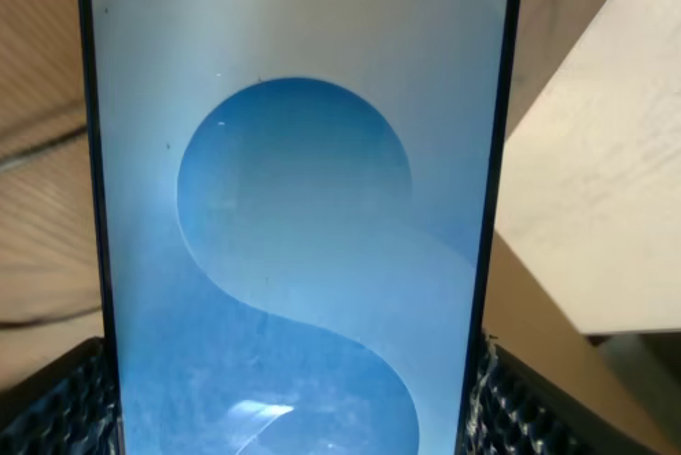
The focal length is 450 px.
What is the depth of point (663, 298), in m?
0.599
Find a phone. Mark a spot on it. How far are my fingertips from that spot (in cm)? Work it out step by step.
Where the fingertips would meet: pixel (292, 366), depth ≈ 9.5 cm
Phone: pixel (298, 79), depth ≈ 7.1 cm
Ahead = object depth − fingertip depth = 7.1 − 9.5 = -2.4 cm
Right of the fingertips ≈ 0.1 cm
Down from the fingertips ≈ -5.4 cm
Total distance = √(ahead² + right² + down²) = √((-2.4)² + 0.1² + (-5.4)²) = 5.9 cm
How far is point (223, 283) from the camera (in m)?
0.080
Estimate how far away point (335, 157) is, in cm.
7.4
